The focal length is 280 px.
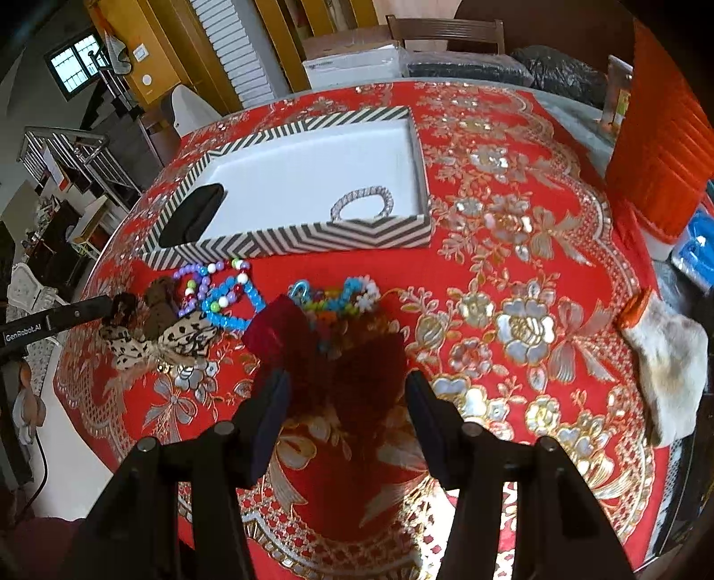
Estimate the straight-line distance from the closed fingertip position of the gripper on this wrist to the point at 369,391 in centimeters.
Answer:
4.7

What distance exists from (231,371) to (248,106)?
1.322 m

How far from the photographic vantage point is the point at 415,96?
0.382 metres

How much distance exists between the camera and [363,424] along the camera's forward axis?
160 millimetres

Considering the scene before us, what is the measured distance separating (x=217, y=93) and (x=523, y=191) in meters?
1.336

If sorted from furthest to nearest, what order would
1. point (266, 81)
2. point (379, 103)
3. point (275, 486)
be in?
point (266, 81) > point (379, 103) > point (275, 486)

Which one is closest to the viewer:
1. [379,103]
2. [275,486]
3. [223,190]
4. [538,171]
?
[275,486]

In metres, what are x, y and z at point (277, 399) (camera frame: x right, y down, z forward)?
(-0.026, 0.037, 0.099)

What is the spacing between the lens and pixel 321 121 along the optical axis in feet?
1.044

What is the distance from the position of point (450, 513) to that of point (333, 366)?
0.125 m

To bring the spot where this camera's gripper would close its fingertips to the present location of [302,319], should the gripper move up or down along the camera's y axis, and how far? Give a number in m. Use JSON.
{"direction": "up", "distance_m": 0.027}

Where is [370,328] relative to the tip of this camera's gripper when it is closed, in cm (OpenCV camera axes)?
(1.7, -2.0, 6.2)

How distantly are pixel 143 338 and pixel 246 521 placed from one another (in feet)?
0.731

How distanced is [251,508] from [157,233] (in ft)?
1.096

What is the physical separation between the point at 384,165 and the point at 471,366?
0.230m

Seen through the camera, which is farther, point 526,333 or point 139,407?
point 139,407

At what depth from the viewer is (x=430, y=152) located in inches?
10.93

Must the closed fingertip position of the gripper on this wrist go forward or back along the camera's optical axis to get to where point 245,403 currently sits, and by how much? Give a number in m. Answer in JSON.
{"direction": "back", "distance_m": 0.038}

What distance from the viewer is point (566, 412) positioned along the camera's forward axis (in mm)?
125

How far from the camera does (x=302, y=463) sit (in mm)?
156

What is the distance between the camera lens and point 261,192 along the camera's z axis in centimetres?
30.5

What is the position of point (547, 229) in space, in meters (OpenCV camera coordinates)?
(0.186, -0.069, 0.193)

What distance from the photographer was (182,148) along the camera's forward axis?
1.851 feet

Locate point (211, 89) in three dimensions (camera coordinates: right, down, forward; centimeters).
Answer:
(-61.2, -99.1, 85.2)

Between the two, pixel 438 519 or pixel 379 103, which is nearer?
pixel 438 519

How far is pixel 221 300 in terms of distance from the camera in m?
0.220

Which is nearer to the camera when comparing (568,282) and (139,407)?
(568,282)
